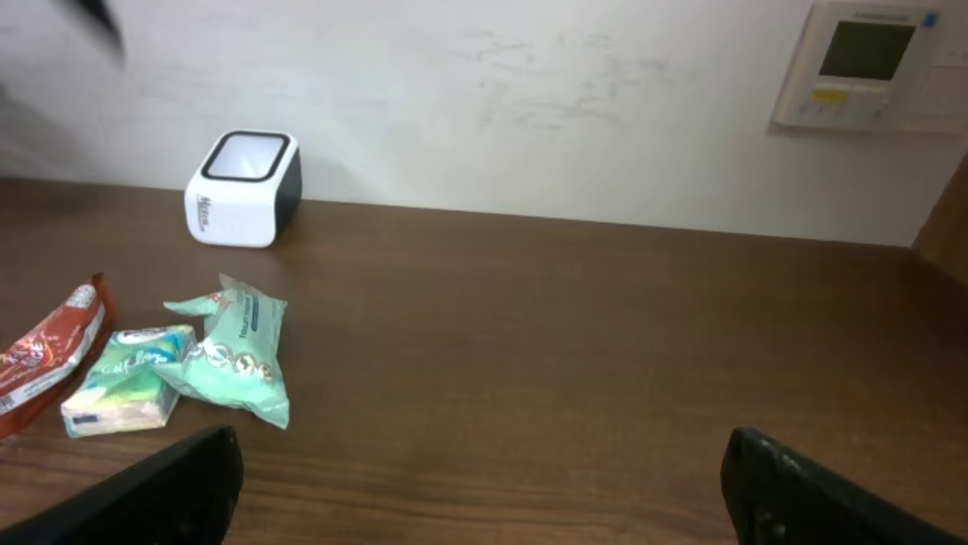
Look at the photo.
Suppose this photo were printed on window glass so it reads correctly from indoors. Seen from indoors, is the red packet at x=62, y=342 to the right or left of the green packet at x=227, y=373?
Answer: Left.
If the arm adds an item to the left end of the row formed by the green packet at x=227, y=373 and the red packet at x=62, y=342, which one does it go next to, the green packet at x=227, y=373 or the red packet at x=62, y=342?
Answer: The red packet.
